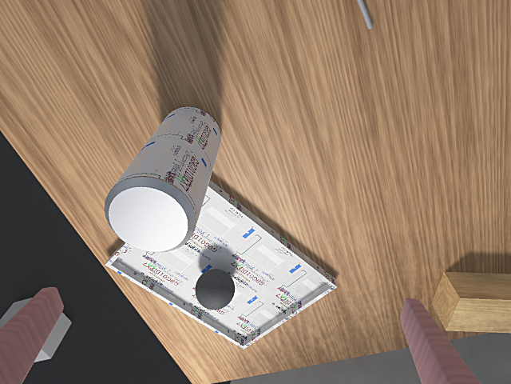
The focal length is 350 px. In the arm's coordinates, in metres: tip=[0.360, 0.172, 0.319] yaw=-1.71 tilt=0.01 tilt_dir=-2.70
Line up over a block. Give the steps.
Block: pixel (474, 302)
Spot straight below the gripper: (254, 96)
Gap right in the image ≈ 0.227 m
Gap up in the image ≈ -0.195 m
Image right, in the arm's axes = (cos(yaw), sin(yaw)) = (cos(-1.71), sin(-1.71)) = (-0.139, -0.990)
Image up, in the arm's axes = (-sin(yaw), cos(yaw)) = (0.990, -0.139)
Move = gap right × image right + gap up × image up = 0.227 × (-0.139, -0.990) + (-0.195) × (0.990, -0.139) = (-0.225, -0.198) m
Goal = tip + move = (0.360, 0.172) + (-0.225, -0.198) = (0.135, -0.026) m
Length of the move = √((-0.225)² + (-0.198)²) = 0.300 m
Lined up before moving (within 0.02 m)? 0.300 ≥ 0.02, so no
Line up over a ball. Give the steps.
Ball: pixel (215, 289)
Spot straight below the gripper: (254, 96)
Gap right in the image ≈ -0.038 m
Gap up in the image ≈ -0.187 m
Image right, in the arm's axes = (cos(yaw), sin(yaw)) = (cos(-1.71), sin(-1.71)) = (-0.139, -0.990)
Image up, in the arm's axes = (-sin(yaw), cos(yaw)) = (0.990, -0.139)
Move = gap right × image right + gap up × image up = -0.038 × (-0.139, -0.990) + (-0.187) × (0.990, -0.139) = (-0.180, 0.064) m
Goal = tip + move = (0.360, 0.172) + (-0.180, 0.064) = (0.180, 0.236) m
Length of the move = √((-0.180)² + 0.064²) = 0.191 m
Lined up before moving (within 0.02 m)? 0.191 ≥ 0.02, so no
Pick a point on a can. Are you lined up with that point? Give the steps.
Can: pixel (165, 183)
Spot straight below the gripper: (254, 96)
Gap right in the image ≈ -0.044 m
Gap up in the image ≈ -0.012 m
Image right, in the arm's axes = (cos(yaw), sin(yaw)) = (cos(-1.71), sin(-1.71)) = (-0.139, -0.990)
Image up, in the arm's axes = (-sin(yaw), cos(yaw)) = (0.990, -0.139)
Move = gap right × image right + gap up × image up = -0.044 × (-0.139, -0.990) + (-0.012) × (0.990, -0.139) = (-0.006, 0.045) m
Goal = tip + move = (0.360, 0.172) + (-0.006, 0.045) = (0.354, 0.217) m
Length of the move = √((-0.006)² + 0.045²) = 0.045 m
Lined up (within 0.02 m)? 0.045 ≥ 0.02, so no
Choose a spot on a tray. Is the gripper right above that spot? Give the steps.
Tray: pixel (242, 254)
Spot straight below the gripper: (254, 96)
Gap right in the image ≈ -0.012 m
Gap up in the image ≈ -0.171 m
Image right, in the arm's axes = (cos(yaw), sin(yaw)) = (cos(-1.71), sin(-1.71)) = (-0.139, -0.990)
Image up, in the arm's axes = (-sin(yaw), cos(yaw)) = (0.990, -0.139)
Move = gap right × image right + gap up × image up = -0.012 × (-0.139, -0.990) + (-0.171) × (0.990, -0.139) = (-0.168, 0.036) m
Goal = tip + move = (0.360, 0.172) + (-0.168, 0.036) = (0.192, 0.208) m
Length of the move = √((-0.168)² + 0.036²) = 0.172 m
Lined up (within 0.02 m)? 0.172 ≥ 0.02, so no
